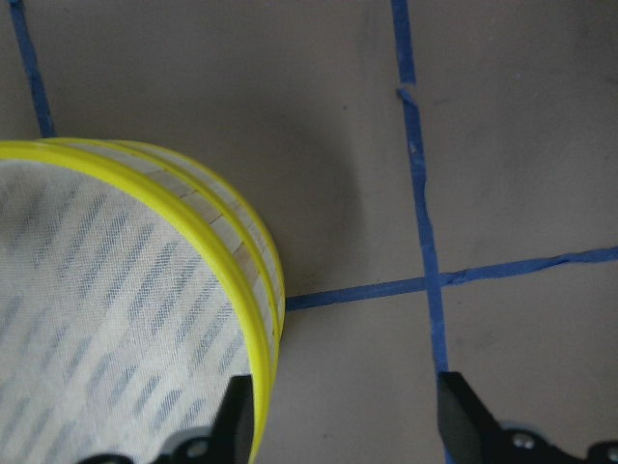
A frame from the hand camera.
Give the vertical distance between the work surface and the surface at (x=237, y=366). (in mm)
Its height is 89 millimetres.
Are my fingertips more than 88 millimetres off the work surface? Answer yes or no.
yes
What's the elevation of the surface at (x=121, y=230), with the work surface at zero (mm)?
Its height is 91 millimetres.
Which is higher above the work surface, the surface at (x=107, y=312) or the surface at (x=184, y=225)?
It's the surface at (x=184, y=225).
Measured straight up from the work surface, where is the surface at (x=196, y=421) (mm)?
It's 88 millimetres up.
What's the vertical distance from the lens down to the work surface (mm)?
The camera is at 304 millimetres.
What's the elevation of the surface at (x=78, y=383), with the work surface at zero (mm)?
It's 86 millimetres up.
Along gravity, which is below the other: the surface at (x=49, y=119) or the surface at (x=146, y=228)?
It's the surface at (x=49, y=119).
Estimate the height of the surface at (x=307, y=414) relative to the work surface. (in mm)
Its height is 0 millimetres.
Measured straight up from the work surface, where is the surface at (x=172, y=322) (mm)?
It's 88 millimetres up.
